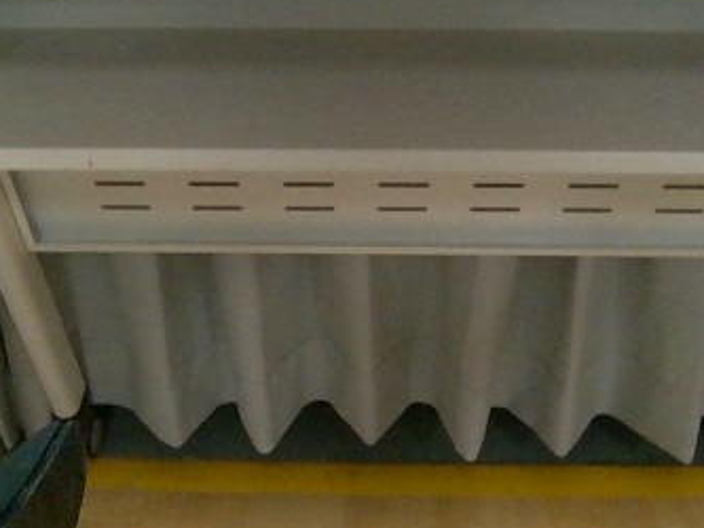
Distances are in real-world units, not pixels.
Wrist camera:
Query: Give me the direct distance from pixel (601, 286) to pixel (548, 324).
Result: 7.4 cm.
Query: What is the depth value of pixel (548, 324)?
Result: 98.5 cm.
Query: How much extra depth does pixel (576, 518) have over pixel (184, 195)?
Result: 12.1 cm.
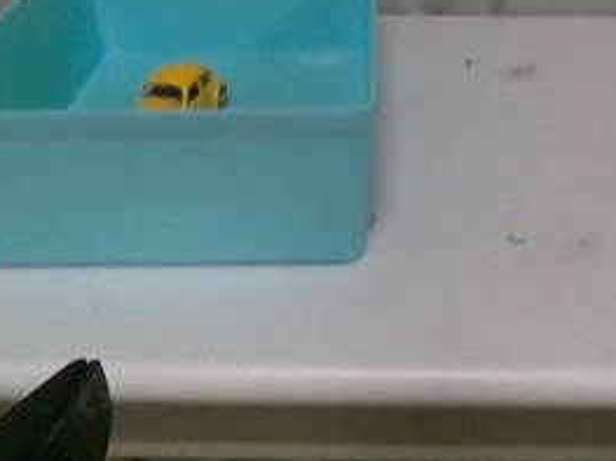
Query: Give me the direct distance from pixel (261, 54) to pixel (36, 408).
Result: 69.1 cm.
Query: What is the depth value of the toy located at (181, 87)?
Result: 63.2 cm.
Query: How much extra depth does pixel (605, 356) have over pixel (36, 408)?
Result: 37.8 cm.
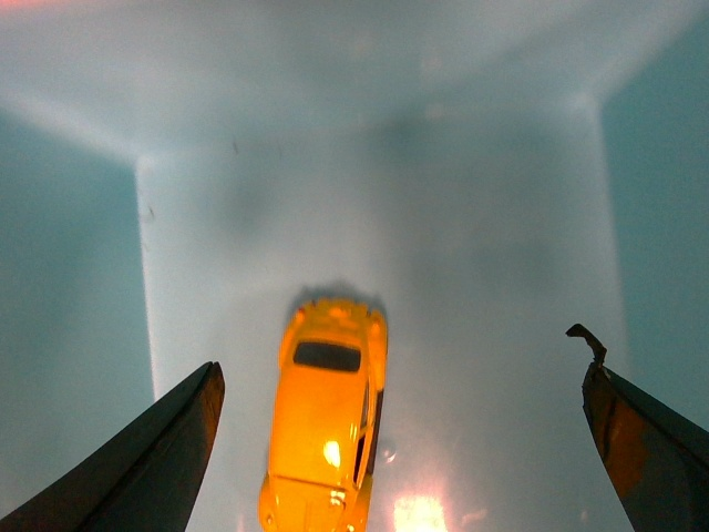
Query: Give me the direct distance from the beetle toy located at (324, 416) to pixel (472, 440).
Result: 7.6 cm.
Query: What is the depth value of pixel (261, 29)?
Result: 12.9 cm.
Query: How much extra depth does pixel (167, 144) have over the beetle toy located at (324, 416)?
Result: 4.3 cm.
